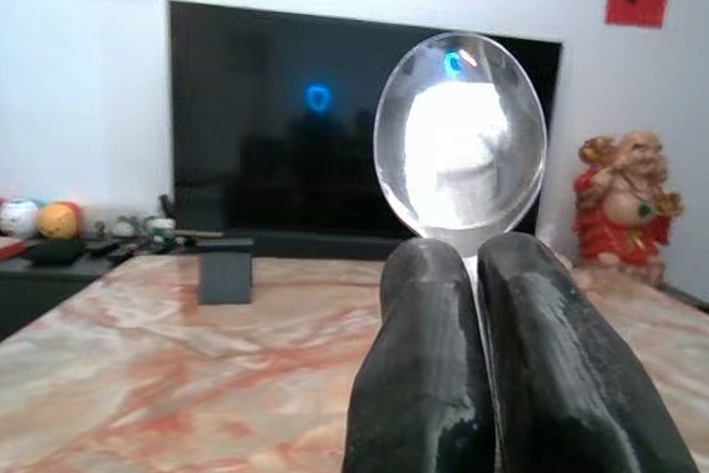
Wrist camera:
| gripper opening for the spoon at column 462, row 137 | 4.7 centimeters |
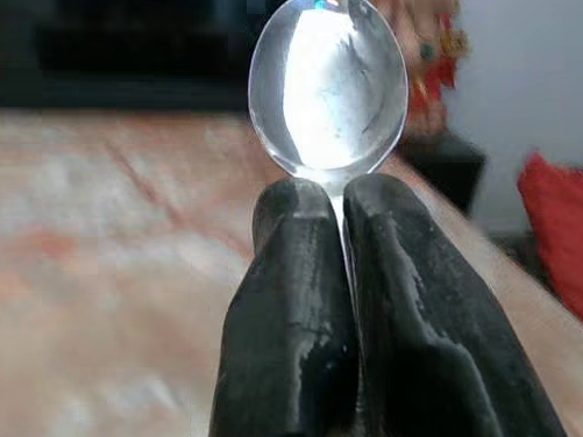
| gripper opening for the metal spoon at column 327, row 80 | 4.3 centimeters |
